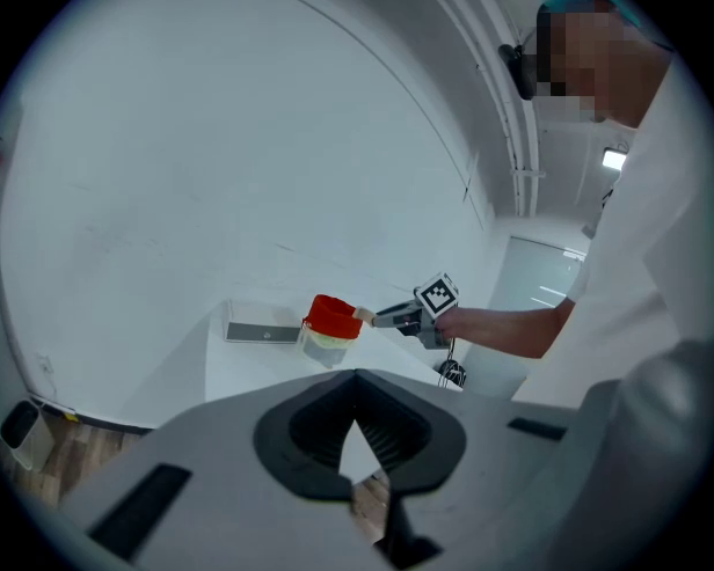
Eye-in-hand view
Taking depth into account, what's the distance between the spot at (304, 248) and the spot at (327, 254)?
approximately 103 mm
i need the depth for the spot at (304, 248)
approximately 632 mm
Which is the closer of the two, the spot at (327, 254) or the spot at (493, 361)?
the spot at (327, 254)
